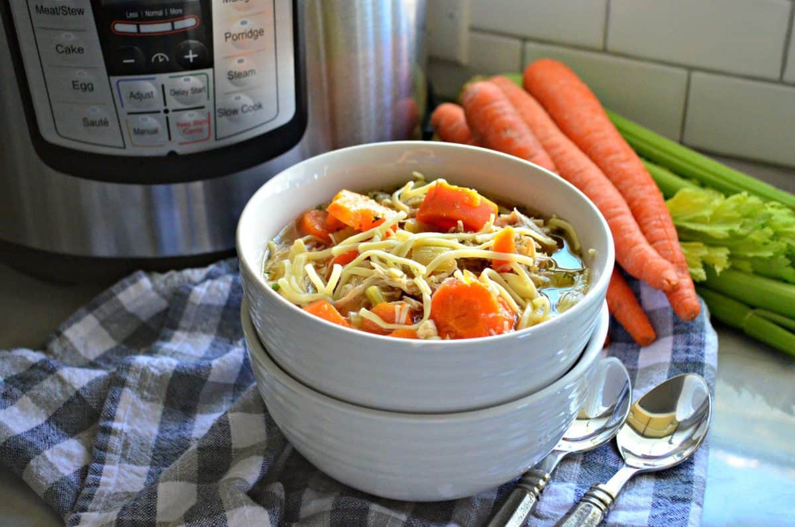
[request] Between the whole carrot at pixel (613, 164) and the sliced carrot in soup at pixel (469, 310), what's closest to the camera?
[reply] sliced carrot in soup
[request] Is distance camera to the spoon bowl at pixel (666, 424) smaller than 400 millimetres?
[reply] no
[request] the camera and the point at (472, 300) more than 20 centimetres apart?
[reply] yes
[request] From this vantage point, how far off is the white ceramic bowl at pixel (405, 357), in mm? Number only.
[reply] 489
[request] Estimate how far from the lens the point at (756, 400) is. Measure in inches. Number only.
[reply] 24.6
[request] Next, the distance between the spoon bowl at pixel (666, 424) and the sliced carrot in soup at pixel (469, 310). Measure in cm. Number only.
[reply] 13.0
